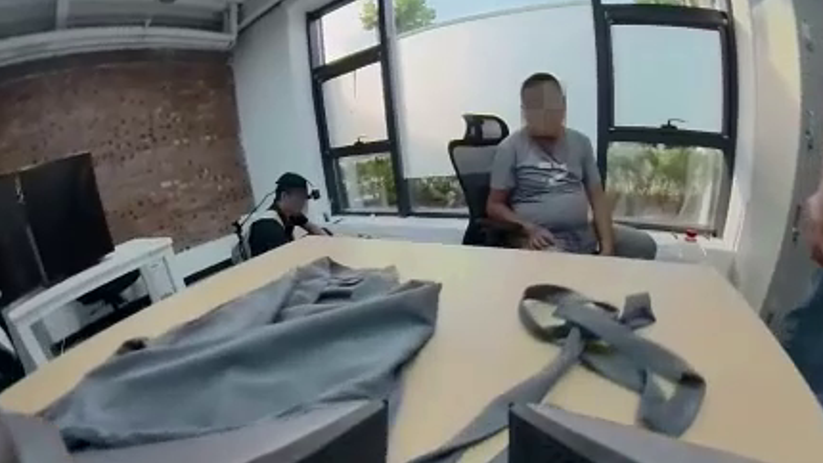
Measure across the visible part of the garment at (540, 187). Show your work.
Real size ≈ 44.6 cm
Endpoints: (490, 183), (587, 191)
Apparent size = √((587 - 490)² + (191 - 183)²) = 97 px
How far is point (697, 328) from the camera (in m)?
0.275
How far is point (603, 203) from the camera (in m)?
1.245
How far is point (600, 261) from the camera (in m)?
0.474
